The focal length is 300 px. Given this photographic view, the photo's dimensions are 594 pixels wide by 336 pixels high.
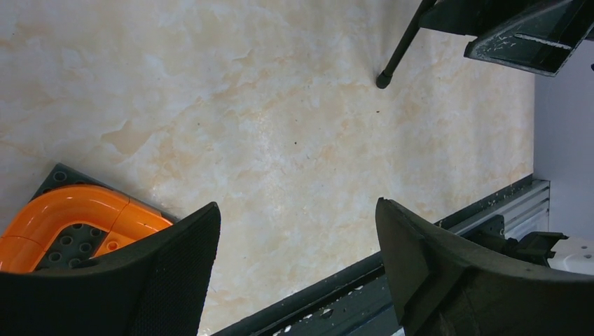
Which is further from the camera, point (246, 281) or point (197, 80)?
point (246, 281)

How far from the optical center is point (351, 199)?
0.437 metres

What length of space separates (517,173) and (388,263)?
68.7 centimetres

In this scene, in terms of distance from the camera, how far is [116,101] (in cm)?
28.2

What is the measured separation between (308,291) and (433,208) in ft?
0.875

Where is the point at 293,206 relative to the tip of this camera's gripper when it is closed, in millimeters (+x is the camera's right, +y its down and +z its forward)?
(-10, 31, 242)

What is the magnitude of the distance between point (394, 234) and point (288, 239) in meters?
0.283

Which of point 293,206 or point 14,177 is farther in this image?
point 293,206

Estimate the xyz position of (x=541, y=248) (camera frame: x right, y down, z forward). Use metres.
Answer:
(0.380, 0.127, 0.474)

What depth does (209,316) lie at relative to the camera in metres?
0.353

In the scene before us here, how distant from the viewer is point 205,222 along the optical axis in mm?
119

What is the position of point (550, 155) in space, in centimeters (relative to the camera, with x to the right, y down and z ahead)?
(59.5, -3.1, 71.7)

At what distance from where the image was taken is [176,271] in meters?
0.092

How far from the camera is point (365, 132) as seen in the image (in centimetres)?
43.5

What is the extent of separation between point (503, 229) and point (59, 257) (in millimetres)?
760

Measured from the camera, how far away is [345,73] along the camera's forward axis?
15.95 inches

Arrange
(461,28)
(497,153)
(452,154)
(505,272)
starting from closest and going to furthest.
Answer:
(505,272), (461,28), (452,154), (497,153)

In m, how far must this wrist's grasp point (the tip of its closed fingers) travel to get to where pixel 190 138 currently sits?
0.212

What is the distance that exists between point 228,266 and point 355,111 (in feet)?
0.857

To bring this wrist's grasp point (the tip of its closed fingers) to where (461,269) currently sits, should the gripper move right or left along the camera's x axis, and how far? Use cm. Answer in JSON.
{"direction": "right", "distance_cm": 3.9}

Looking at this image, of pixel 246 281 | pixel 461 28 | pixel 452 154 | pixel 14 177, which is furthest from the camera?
pixel 452 154

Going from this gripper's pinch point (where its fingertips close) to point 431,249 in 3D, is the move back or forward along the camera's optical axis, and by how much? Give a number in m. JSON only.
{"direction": "back", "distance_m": 0.059}

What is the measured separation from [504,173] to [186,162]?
0.634 metres

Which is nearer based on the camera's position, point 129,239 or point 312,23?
point 129,239

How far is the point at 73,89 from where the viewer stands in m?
0.265

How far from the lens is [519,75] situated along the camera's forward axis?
24.26 inches

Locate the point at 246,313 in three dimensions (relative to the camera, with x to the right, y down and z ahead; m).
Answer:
(-0.070, 0.182, 0.377)
